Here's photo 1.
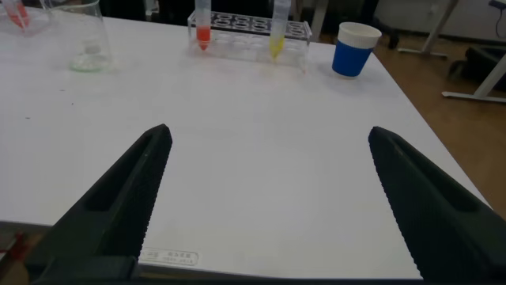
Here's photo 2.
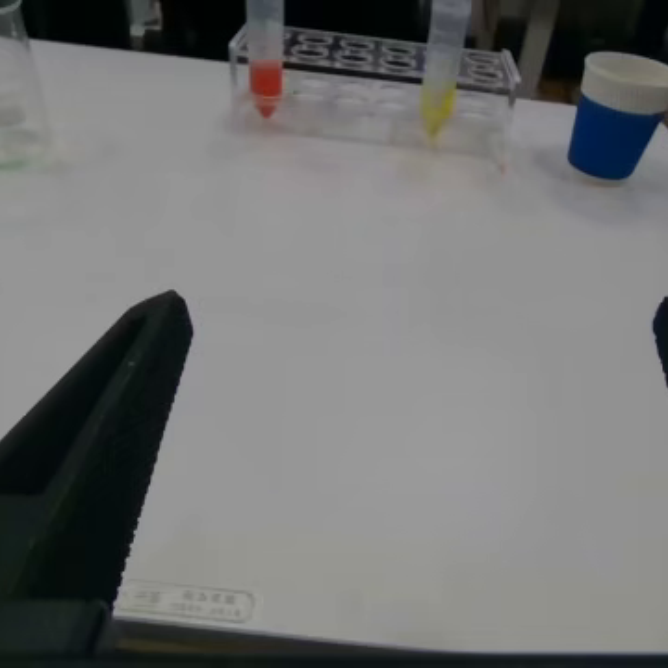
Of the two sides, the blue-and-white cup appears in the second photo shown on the right.
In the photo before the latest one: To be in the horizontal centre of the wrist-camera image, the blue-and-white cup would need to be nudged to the left.
